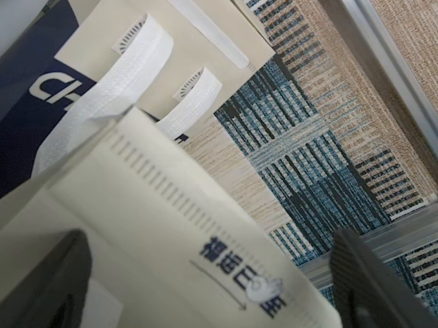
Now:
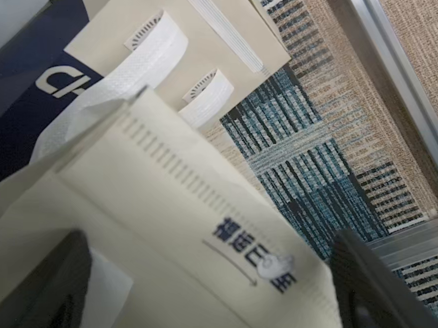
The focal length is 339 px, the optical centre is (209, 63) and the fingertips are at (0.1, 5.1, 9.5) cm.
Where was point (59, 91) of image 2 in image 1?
[52, 97]
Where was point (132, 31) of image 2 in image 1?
[119, 36]
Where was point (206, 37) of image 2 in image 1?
[191, 37]
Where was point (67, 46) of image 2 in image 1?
[57, 53]
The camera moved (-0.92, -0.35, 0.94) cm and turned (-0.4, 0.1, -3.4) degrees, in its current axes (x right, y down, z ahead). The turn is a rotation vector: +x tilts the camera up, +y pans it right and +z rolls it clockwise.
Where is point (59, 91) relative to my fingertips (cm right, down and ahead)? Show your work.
In image 1: (52, 97)
Lens distortion: small
With the camera's turn undone = (52, 97) rotated by (0.4, -0.1, 3.4) degrees = (50, 85)
Disparity in x = 50 − 59 = -9 px, too small to triangulate
Depth ≈ 19.1 cm
Right of the camera = (x − centre x) × depth / focal length = (59 − 209) × 19.1 / 339 = -8.5 cm
Down from the camera = (y − centre y) × depth / focal length = (91 − 63) × 19.1 / 339 = 1.6 cm
Offset = (right, down, depth) − fingertips = (-8.5, 1.6, 19.1) − (0.1, 5.1, 9.5) = (-8.6, -3.5, 9.6) cm
Would closing now pinch that exact spot? no
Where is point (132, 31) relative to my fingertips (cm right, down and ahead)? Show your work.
In image 1: (119, 36)
Lens distortion: small
With the camera's turn undone = (119, 36) rotated by (0.4, -0.1, 3.4) degrees = (120, 28)
Disparity in x = 120 − 132 = -12 px
Pixels from centre = 120 − 209 = -89 px
Depth = (focal length × move right − pixels from centre × move ahead) / disparity = (339 × (-0.92) − (-89) × 0.94) / (-12) = (-311.88 − (-83.66)) / (-12) = -228.22 / (-12) = 19.0 cm
Right of the camera ≈ -4.3 cm
Down from the camera ≈ -1.6 cm
Offset = (right, down, depth) − fingertips = (-4.3, -1.6, 19.0) − (0.1, 5.1, 9.5) = (-4.4, -6.7, 9.5) cm
Would closing now pinch that exact spot? no
